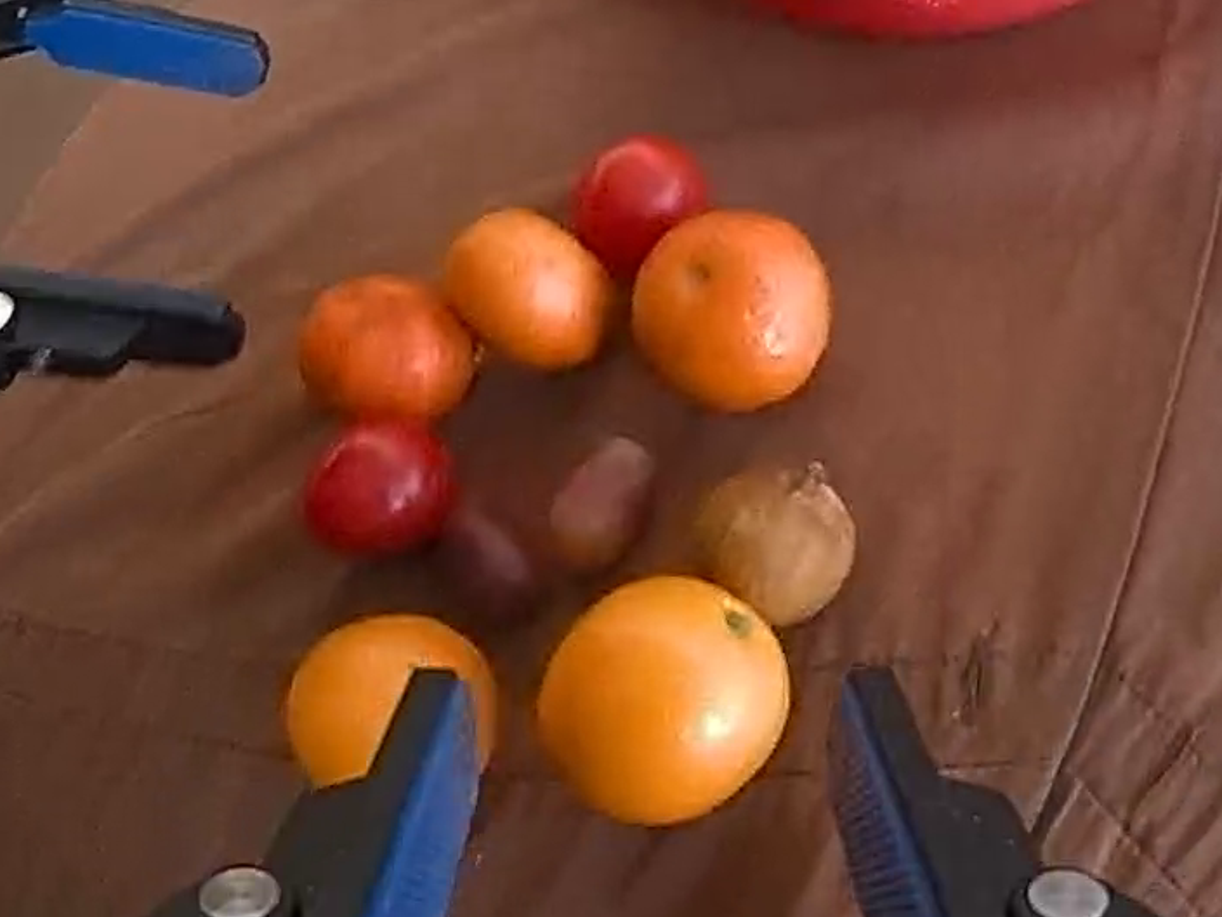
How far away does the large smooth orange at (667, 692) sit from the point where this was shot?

About 0.147 m from the camera.

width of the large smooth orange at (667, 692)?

Looks like 0.038 m.

